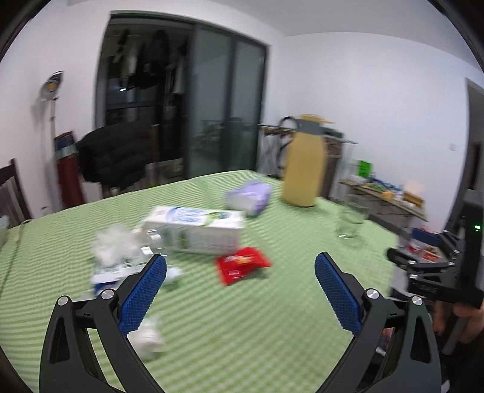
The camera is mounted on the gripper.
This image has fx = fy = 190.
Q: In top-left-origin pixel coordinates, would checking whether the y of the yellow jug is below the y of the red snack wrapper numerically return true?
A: yes
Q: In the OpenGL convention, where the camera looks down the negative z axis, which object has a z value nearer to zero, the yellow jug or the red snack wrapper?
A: the red snack wrapper
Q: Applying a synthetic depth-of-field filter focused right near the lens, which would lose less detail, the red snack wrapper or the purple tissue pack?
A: the red snack wrapper
